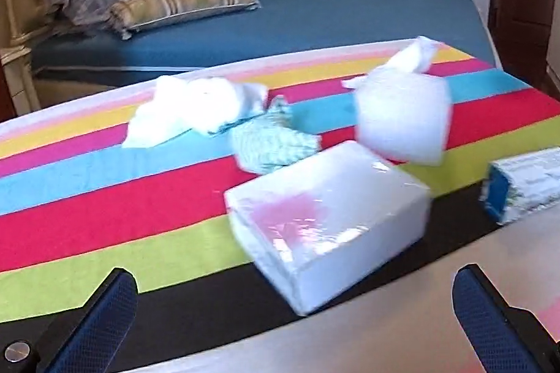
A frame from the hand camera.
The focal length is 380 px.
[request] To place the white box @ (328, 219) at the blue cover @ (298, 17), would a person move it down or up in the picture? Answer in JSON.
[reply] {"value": "up"}
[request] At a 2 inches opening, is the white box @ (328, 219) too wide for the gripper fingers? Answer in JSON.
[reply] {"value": true}
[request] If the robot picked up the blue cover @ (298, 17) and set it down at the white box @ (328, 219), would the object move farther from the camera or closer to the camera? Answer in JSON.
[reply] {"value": "closer"}
